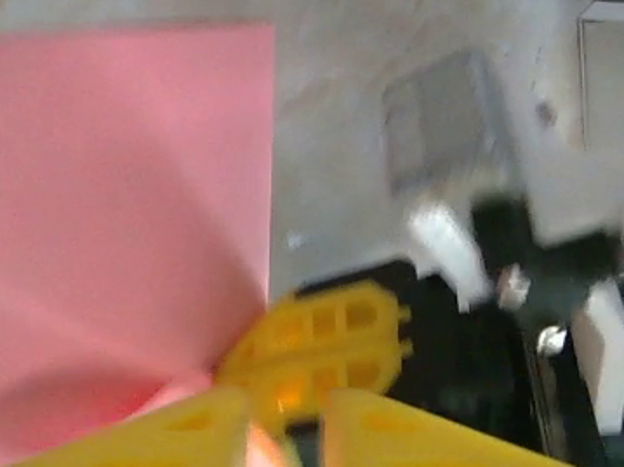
Comparing the spot at (72, 176) with the spot at (320, 400), the nearer to the camera is the spot at (72, 176).
Looking through the camera, the spot at (424, 297) is about 7.5 in away.
A string stretched from the spot at (19, 384) to the spot at (72, 176) would measure 2.0 in.
